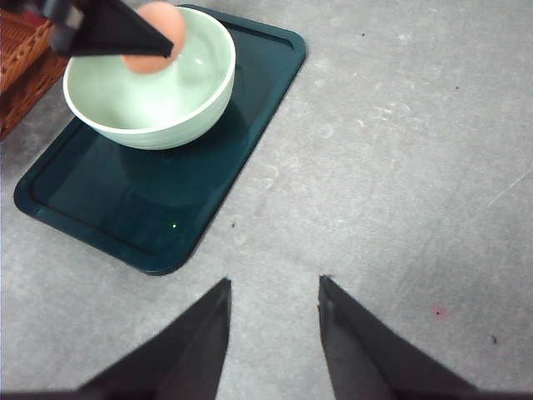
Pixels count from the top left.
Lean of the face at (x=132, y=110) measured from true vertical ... 51 degrees
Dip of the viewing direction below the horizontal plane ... 63 degrees
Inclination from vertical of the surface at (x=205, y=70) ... 35 degrees
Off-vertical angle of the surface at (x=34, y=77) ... 17 degrees
